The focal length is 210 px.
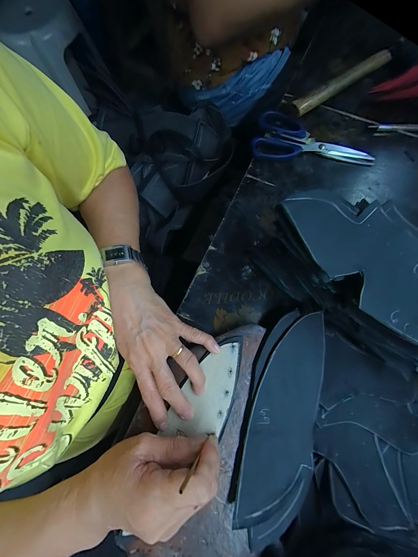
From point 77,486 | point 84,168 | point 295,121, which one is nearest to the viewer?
point 77,486

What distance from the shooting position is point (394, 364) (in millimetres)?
224

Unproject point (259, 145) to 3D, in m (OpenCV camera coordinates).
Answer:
(0.080, -0.213, 0.339)

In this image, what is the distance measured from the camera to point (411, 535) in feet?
0.618

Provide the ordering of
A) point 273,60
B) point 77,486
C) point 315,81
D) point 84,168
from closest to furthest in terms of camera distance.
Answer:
point 77,486 → point 84,168 → point 315,81 → point 273,60

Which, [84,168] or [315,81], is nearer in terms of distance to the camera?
[84,168]

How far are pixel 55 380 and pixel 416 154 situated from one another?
54.7 cm

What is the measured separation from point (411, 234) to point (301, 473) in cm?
25.8

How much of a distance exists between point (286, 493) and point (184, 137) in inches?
20.52

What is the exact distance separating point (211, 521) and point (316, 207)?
1.104 ft

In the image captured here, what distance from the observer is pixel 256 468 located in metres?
0.221

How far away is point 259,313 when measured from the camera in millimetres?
286

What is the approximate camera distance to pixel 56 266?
0.552 ft

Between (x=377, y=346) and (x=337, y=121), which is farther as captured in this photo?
(x=337, y=121)

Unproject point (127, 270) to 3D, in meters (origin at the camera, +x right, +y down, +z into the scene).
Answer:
(-0.089, -0.009, 0.233)

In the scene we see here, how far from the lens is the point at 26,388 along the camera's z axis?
0.158 metres

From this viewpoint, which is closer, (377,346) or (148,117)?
(377,346)

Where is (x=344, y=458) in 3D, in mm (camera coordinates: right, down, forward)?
(143, 190, 224)

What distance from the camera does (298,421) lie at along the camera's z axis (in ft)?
0.749

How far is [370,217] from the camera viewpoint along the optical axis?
0.203 metres

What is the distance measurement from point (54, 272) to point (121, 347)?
100mm

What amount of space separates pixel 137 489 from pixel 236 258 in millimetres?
255

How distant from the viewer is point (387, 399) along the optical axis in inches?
8.98
